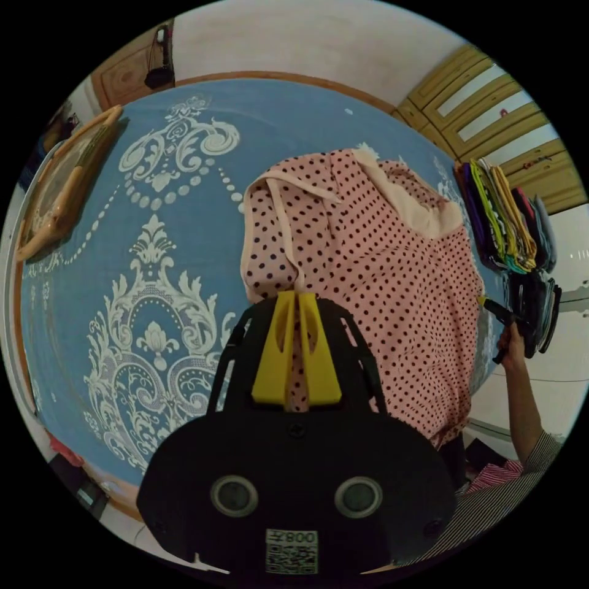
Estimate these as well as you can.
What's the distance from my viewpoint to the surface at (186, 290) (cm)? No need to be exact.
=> 21
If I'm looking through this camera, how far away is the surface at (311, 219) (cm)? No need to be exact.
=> 24
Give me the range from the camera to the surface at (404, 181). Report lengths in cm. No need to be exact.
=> 31
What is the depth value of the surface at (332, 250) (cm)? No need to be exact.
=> 25
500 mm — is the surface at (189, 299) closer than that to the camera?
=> yes
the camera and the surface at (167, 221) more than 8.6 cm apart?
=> yes
